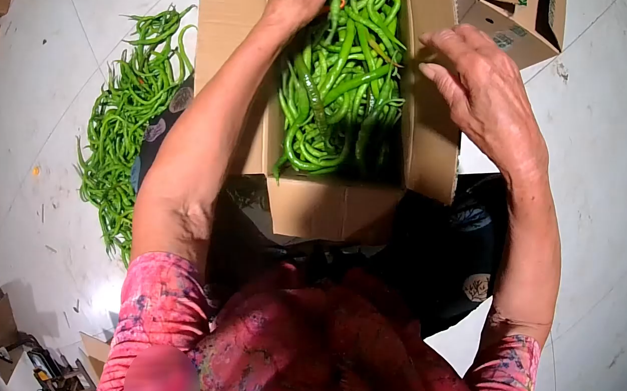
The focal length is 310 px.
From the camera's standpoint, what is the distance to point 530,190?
202mm

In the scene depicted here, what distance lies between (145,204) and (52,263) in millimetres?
1291

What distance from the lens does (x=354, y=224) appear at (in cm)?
43.7

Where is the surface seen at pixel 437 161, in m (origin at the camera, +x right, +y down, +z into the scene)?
(0.140, -0.036, 0.325)

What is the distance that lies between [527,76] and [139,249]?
0.879 metres

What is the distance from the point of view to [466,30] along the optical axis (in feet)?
0.712

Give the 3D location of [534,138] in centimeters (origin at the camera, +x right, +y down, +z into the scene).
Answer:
(17.5, -3.9, 19.3)

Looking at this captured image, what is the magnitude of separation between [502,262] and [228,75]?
338 mm

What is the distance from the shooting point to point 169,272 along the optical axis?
9.03 inches

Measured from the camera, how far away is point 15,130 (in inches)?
36.25

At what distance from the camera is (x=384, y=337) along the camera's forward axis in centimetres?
31.0

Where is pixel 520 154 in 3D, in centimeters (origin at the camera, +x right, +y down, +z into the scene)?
(16.0, -2.6, 19.5)

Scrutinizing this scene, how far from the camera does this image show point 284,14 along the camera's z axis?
279mm

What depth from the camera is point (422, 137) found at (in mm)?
354

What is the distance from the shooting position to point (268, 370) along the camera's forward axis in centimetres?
24.9

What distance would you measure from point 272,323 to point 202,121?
228 millimetres

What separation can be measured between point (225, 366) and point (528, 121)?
1.051 feet
